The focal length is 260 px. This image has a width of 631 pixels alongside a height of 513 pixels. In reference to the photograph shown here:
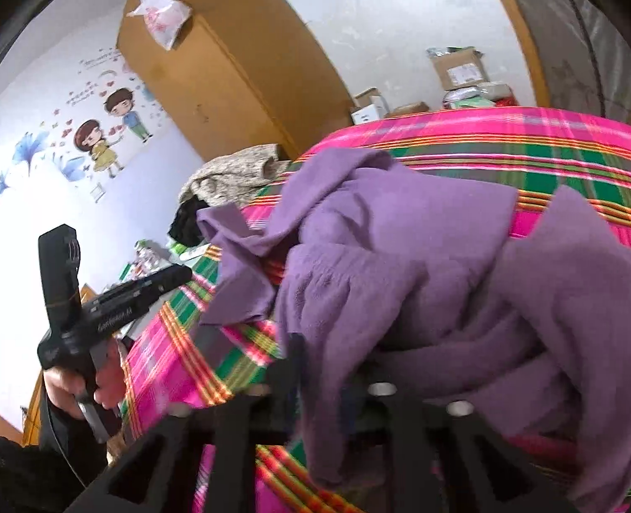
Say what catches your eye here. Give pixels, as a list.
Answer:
- black handle (59,272)

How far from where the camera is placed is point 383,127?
0.460 m

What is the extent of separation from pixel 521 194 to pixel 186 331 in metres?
0.421

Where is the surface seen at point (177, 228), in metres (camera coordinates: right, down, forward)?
(-0.575, -0.122, 0.959)

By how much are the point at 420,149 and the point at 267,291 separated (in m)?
0.282

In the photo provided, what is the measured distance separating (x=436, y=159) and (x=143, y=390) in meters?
0.508

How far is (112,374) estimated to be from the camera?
170 mm

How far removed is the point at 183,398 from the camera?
21.9 cm

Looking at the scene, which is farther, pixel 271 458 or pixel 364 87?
pixel 364 87

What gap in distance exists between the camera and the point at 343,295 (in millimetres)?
122

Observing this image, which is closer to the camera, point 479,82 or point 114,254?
point 479,82

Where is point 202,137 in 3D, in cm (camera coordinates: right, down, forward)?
(-66.6, -70.8, 129.5)

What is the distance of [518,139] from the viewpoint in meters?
0.228

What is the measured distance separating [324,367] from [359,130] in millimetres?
527

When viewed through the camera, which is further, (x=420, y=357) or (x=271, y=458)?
(x=271, y=458)

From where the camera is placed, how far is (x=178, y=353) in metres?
0.283

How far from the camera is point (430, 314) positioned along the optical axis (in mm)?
117

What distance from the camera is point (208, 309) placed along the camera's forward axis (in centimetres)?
27.6
